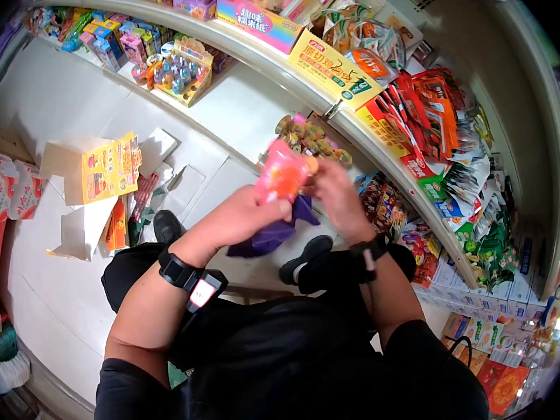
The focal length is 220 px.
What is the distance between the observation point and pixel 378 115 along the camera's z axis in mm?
323

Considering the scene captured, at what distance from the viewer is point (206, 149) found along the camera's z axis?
834mm

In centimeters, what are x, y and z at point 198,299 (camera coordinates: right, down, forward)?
(-10.7, 11.9, 25.5)

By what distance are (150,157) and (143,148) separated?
6.4 centimetres

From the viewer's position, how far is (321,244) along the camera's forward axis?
89.2 cm

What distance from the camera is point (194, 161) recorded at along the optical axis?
2.645 ft

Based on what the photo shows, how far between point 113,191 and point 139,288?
0.58 metres

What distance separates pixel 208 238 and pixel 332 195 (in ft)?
0.71

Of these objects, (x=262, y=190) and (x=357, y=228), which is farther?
(x=357, y=228)

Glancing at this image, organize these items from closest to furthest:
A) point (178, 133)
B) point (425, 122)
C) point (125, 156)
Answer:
point (425, 122), point (125, 156), point (178, 133)

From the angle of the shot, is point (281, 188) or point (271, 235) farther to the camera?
point (271, 235)

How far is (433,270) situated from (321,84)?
987 mm

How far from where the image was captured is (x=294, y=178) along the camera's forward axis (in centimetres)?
27.2

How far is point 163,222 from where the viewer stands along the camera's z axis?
71.2 cm

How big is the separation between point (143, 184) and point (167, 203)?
128 millimetres

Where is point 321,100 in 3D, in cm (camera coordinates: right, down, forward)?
(7.9, -20.4, 36.1)

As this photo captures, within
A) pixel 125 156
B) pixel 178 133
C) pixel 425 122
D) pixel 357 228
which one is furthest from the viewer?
pixel 178 133

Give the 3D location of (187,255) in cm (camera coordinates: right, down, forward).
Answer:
(-12.2, 6.0, 26.2)

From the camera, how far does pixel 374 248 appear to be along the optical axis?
13.89 inches

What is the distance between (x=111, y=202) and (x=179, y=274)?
599 mm

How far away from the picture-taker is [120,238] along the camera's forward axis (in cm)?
65.7

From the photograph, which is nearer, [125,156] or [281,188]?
[281,188]

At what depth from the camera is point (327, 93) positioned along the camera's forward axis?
34.4cm
